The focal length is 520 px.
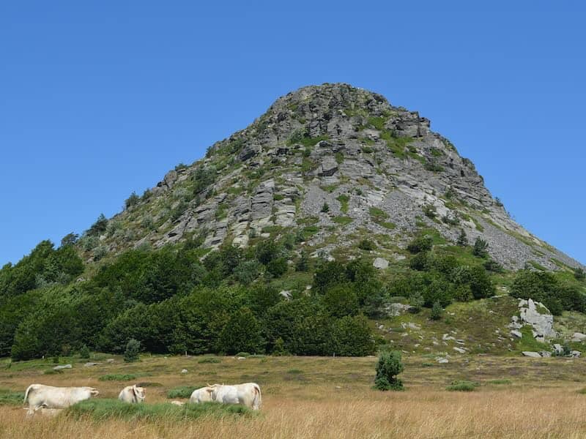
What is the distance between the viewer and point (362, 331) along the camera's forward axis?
72.8 metres

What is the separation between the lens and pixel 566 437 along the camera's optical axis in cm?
1065

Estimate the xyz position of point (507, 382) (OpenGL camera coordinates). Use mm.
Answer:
(16990, -12880, -41094)

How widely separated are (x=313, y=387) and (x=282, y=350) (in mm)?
36953

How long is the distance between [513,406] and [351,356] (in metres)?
53.7

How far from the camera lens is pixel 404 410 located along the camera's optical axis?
1605cm

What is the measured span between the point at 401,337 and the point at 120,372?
4093 cm

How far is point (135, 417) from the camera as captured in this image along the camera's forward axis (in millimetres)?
13023

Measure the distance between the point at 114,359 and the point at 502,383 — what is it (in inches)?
2089

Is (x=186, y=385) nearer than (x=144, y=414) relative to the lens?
No

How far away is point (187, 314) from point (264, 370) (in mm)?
27338

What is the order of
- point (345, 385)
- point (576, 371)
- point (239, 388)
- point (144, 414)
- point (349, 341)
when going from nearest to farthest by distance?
point (144, 414)
point (239, 388)
point (345, 385)
point (576, 371)
point (349, 341)

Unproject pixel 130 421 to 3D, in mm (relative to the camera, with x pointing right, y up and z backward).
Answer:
(-3913, -4866, -12539)

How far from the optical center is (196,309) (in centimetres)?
7919

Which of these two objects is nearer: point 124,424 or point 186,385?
point 124,424

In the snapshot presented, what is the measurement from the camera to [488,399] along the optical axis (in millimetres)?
21781

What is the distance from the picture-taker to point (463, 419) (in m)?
13.1

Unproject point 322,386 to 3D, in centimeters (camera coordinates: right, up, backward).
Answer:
(219, -1238, -3847)

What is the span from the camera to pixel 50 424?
11781mm

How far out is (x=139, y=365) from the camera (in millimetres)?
63500

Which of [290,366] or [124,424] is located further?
[290,366]

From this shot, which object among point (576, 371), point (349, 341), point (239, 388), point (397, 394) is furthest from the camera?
point (349, 341)

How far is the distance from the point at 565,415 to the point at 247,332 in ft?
208
